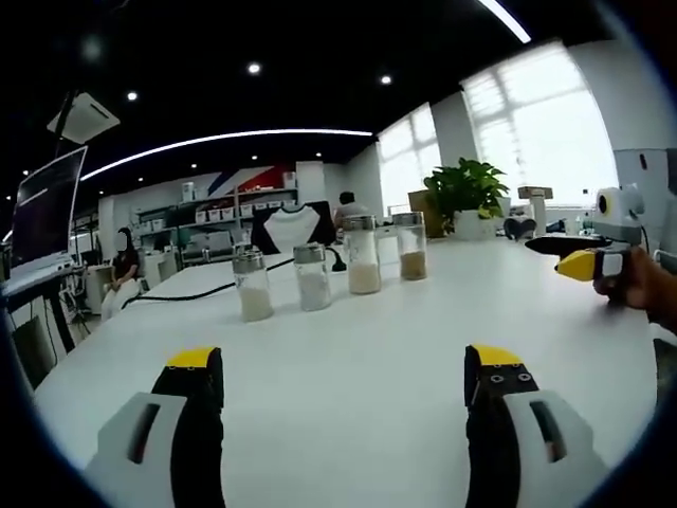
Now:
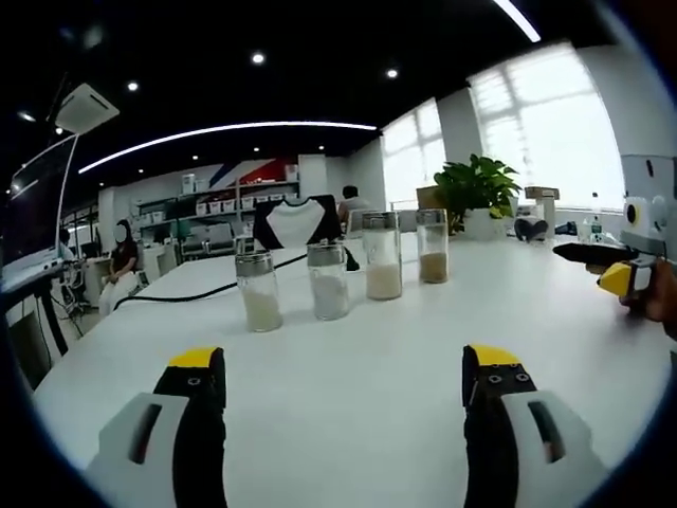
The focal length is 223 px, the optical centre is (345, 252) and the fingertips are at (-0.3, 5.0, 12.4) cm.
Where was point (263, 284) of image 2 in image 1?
[256, 279]
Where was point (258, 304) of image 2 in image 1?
[252, 298]
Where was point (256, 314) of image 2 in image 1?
[250, 307]
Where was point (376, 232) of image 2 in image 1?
[356, 233]
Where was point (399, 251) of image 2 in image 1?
[377, 250]
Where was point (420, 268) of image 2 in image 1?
[401, 266]
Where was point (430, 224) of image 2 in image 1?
[408, 226]
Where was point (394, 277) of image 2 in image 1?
[372, 274]
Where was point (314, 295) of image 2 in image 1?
[301, 291]
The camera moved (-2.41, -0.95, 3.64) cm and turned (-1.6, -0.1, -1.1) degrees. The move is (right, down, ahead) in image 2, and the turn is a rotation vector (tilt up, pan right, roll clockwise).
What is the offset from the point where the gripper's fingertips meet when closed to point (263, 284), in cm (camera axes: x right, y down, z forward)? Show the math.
In image 1: (256, 279)
Lens distortion: small
With the camera's turn undone = (256, 279) rotated by (1.6, 0.1, 1.1) degrees = (256, 271)
Disparity in y = 271 - 284 = -13 px
Pixels from centre = 271 - 252 = 19 px
Depth = (focal length × move down - pixels from centre × move ahead) / disparity = (223 × (-0.95) - 19 × 3.64) / (-13) = (-211.85 - 69.16) / (-13) = -281.01 / (-13) = 21.6 cm
Right of the camera ≈ -8.3 cm
Down from the camera ≈ 3.3 cm
Offset = (right, down, depth) - fingertips = (-8.3, 3.3, 21.6) - (-0.3, 5.0, 12.4) = (-8.0, -1.7, 9.2) cm
Would the fingertips close on that exact spot? no
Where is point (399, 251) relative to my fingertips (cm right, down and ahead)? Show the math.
In image 1: (377, 250)
Lens distortion: too large to triangulate
Depth ≈ 30.1 cm
Right of the camera ≈ 7.5 cm
Down from the camera ≈ -0.2 cm
Offset = (right, down, depth) - fingertips = (7.5, -0.2, 30.1) - (-0.3, 5.0, 12.4) = (7.8, -5.2, 17.7) cm
Would the fingertips close on that exact spot? no
